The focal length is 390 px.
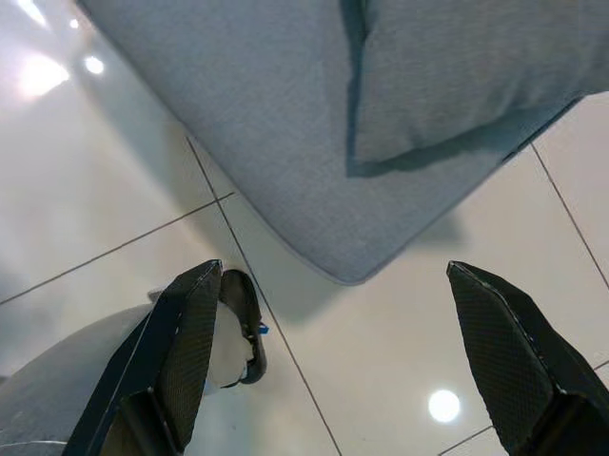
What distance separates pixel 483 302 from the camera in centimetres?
9.4

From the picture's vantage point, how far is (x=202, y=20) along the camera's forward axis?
297 mm

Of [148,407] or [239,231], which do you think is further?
[239,231]

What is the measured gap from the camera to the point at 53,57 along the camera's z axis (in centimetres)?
68.0

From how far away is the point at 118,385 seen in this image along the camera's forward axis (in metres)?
0.07

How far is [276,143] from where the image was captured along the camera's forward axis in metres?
0.29

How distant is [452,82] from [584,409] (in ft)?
0.77

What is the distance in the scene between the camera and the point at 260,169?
0.30 metres

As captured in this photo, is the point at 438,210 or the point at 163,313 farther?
the point at 438,210

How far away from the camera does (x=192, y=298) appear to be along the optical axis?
0.293 feet

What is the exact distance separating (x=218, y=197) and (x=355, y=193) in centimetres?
45.3

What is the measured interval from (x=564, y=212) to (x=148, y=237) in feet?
2.48

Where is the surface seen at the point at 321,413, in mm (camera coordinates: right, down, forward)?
(28, 338, 686)

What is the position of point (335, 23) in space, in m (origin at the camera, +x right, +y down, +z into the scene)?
(0.023, -0.153, 0.292)

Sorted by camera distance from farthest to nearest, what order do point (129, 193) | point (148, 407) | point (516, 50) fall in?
point (129, 193) → point (516, 50) → point (148, 407)

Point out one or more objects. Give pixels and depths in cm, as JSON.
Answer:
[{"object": "pillow", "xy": [465, 66], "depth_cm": 25.0}]

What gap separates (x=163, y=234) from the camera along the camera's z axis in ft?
2.27

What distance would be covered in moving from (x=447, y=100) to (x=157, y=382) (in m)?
0.26
